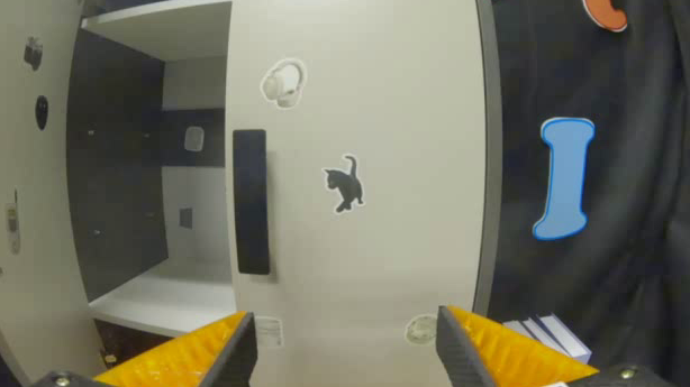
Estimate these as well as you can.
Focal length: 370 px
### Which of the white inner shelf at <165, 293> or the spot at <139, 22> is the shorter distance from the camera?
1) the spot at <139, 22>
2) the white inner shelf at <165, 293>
1) the spot at <139, 22>

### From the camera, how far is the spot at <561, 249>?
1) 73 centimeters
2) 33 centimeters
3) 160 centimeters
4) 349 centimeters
1) 73 centimeters

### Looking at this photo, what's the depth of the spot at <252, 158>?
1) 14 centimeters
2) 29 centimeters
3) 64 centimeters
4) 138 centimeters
2) 29 centimeters

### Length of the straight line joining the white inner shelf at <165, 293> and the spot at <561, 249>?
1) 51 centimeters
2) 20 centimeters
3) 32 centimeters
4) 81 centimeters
4) 81 centimeters

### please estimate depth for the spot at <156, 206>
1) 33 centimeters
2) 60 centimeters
2) 60 centimeters

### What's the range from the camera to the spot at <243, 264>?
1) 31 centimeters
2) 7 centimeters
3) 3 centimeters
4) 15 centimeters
1) 31 centimeters

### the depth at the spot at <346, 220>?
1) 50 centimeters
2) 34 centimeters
2) 34 centimeters

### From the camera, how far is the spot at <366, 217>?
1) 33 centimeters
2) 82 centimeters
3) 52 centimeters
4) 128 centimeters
1) 33 centimeters

